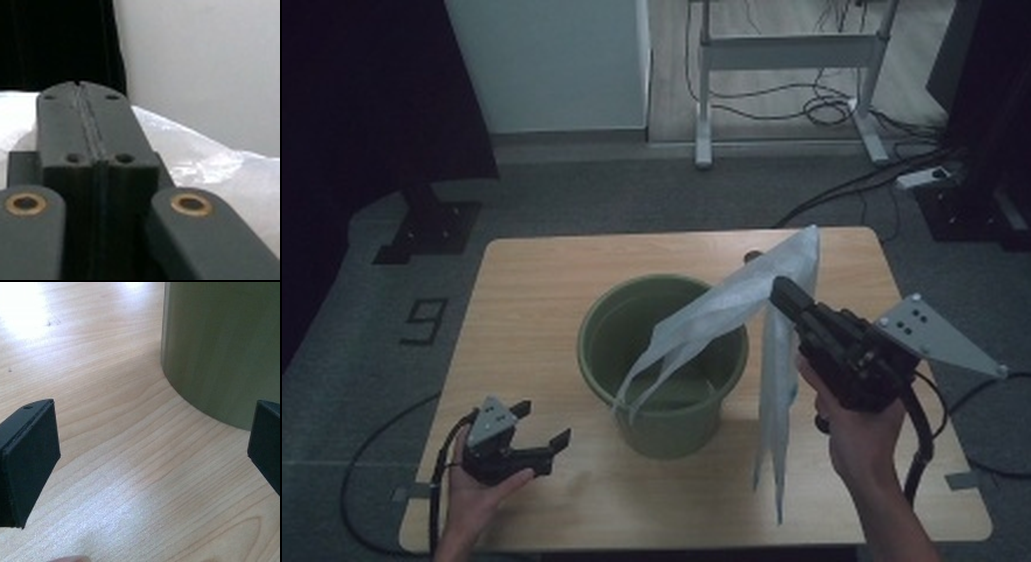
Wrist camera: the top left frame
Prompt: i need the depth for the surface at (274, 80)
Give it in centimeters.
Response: ~185.4 centimeters

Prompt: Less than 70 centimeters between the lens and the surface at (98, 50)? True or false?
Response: False

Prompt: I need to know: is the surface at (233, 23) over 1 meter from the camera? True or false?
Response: True

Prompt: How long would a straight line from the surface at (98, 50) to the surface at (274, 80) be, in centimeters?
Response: ~65.9 centimeters

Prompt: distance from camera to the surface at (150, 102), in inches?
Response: ~82.7 inches

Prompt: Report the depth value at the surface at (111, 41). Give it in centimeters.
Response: ~190.4 centimeters

